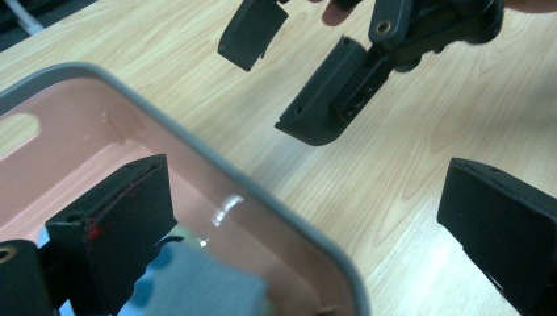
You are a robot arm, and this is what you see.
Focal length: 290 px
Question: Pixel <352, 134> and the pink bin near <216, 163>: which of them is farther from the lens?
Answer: Pixel <352, 134>.

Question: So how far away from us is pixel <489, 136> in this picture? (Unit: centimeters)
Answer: Approximately 27 cm.

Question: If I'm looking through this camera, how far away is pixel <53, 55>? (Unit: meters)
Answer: Approximately 0.35 m.

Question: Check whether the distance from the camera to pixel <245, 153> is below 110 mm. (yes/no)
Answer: No.

